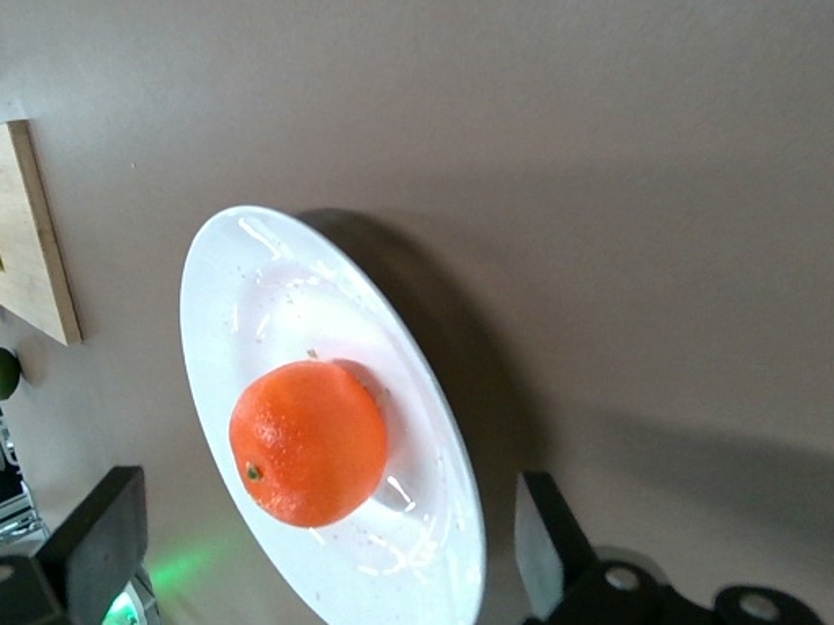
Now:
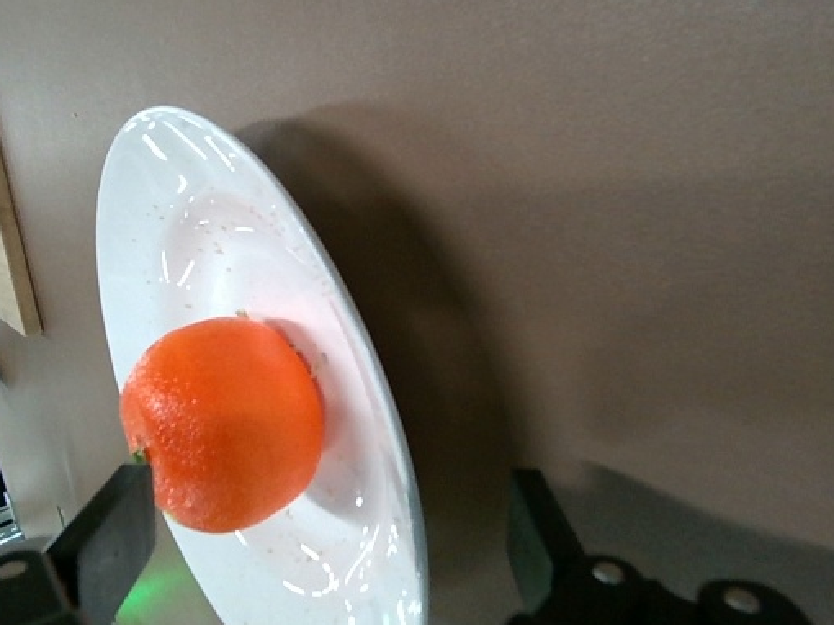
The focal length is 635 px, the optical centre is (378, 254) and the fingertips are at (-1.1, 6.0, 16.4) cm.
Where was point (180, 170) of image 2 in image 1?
[261, 245]
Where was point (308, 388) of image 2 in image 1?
[375, 415]
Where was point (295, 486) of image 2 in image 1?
[369, 490]
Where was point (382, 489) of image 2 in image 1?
[439, 487]
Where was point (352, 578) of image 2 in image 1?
[415, 557]
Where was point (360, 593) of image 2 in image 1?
[422, 568]
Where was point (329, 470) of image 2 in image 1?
[389, 475]
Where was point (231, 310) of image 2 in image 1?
[302, 349]
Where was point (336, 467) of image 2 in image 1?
[395, 472]
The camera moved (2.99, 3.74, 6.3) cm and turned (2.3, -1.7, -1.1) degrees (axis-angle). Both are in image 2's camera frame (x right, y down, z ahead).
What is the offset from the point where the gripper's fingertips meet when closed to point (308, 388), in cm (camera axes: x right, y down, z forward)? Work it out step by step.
Match in image 1: (375, 415)
Lens distortion: small
With the camera's turn undone = (375, 415) rotated by (-2.3, 1.7, 1.1) degrees = (391, 443)
Disparity in x = 391 - 308 = 83 px
Pixels from centre = 391 - 378 = 13 px
Depth = (focal length * move right - pixels from centre * move ahead) / disparity = (635 * 2.99 - 13 * 6.3) / 83 = (1898.65 - 81.9) / 83 = 1816.75 / 83 = 21.9 cm
Right of the camera = (x - centre x) * depth / focal length = (308 - 378) * 21.9 / 635 = -2.4 cm
Down from the camera = (y - centre y) * depth / focal length = (388 - 254) * 21.9 / 635 = 4.6 cm
Offset = (right, down, depth) - fingertips = (-2.4, 4.6, 21.9) - (-1.1, 6.0, 16.4) = (-1.3, -1.4, 5.5) cm
Between the fingers? no
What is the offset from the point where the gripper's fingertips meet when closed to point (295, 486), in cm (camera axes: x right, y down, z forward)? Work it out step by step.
Match in image 1: (369, 490)
Lens distortion: small
With the camera's turn undone = (369, 490) rotated by (-2.3, 1.7, 1.1) degrees = (383, 519)
Disparity in x = 383 - 295 = 88 px
Pixels from centre = 383 - 378 = 5 px
Depth = (focal length * move right - pixels from centre * move ahead) / disparity = (635 * 2.99 - 5 * 6.3) / 88 = (1898.65 - 31.5) / 88 = 1867.15 / 88 = 21.2 cm
Right of the camera = (x - centre x) * depth / focal length = (295 - 378) * 21.2 / 635 = -2.8 cm
Down from the camera = (y - centre y) * depth / focal length = (486 - 254) * 21.2 / 635 = 7.7 cm
Offset = (right, down, depth) - fingertips = (-2.8, 7.7, 21.2) - (-1.1, 6.0, 16.4) = (-1.7, 1.7, 4.8) cm
Between the fingers? no
